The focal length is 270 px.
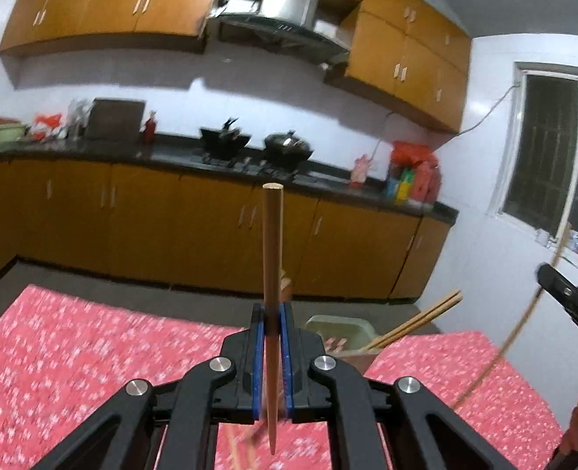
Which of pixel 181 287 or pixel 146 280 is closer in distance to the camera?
pixel 146 280

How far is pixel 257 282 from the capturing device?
63.20 inches

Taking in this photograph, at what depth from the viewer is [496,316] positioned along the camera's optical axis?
53.61 inches

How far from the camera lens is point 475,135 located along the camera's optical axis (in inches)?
65.43

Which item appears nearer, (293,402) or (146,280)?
(293,402)

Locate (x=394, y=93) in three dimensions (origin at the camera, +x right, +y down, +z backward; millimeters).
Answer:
(727, -963, -1569)

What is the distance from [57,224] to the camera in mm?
1122

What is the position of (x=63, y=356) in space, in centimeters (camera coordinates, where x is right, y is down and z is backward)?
(-33.4, 18.0, -26.8)

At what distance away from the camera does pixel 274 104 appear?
1.758m

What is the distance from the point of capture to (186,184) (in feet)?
4.171

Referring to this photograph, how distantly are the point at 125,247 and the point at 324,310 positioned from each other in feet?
4.247

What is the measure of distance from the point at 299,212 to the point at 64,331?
1290mm

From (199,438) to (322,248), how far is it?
1.595 metres

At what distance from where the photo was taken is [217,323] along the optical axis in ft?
4.432

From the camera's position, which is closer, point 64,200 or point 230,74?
point 64,200

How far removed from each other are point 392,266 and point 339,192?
0.724 m

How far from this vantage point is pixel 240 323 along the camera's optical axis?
4.652ft

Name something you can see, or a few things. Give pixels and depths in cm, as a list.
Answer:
- wooden chopstick (272,265): 10.0 cm
- red floral cloth (75,352): 28.5 cm
- pale perforated utensil holder (339,324): 34.0 cm
